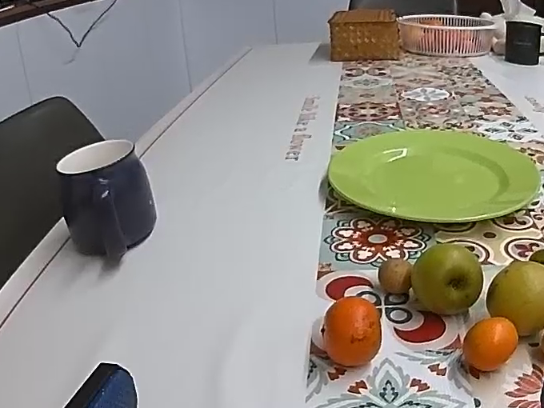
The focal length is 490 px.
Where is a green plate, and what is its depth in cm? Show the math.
Position in the image: (417, 174)
Edge pixels: (328, 171), (539, 181)
Size in the image = √((539 − 328)² + (181 − 171)²) = 211 px
Actual size ≈ 21.6 cm
Distance from the camera = focal length × actual size / size in the image = 490 × 21.6 / 211 = 50.2 cm
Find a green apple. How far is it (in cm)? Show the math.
Position in the image: (448, 271)
Edge pixels: (411, 278), (483, 278)
Size in the image = 483 − 411 = 72 px
Actual size ≈ 4.8 cm
Distance from the camera = focal length × actual size / size in the image = 490 × 4.8 / 72 = 32.7 cm
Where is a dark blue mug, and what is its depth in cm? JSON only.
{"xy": [106, 195], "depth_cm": 37.4}
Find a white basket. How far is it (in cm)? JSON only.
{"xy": [426, 33], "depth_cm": 108.9}
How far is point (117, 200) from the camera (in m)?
0.40
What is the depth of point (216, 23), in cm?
202.9
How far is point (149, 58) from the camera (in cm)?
169.1
